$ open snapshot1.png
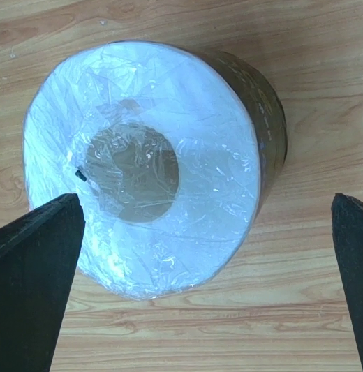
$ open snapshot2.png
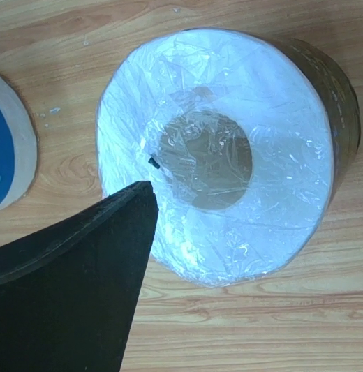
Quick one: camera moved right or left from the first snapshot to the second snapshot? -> Left
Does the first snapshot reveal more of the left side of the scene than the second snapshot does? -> No
